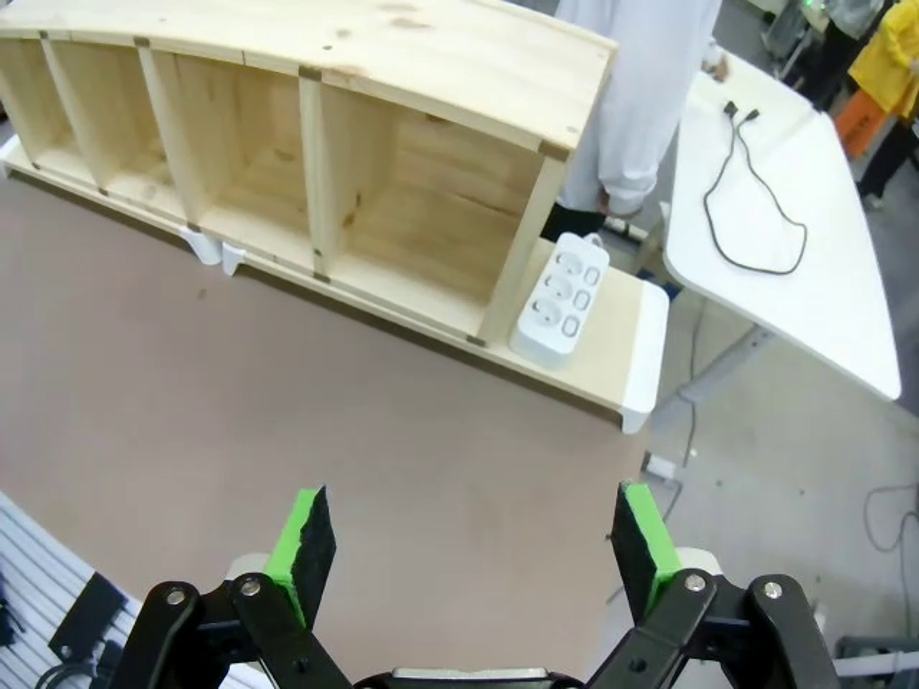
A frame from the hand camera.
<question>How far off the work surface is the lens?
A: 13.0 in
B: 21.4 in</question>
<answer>B</answer>
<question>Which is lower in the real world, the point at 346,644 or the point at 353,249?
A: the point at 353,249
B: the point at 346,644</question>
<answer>B</answer>
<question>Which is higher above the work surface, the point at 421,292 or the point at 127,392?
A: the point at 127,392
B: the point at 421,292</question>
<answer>B</answer>
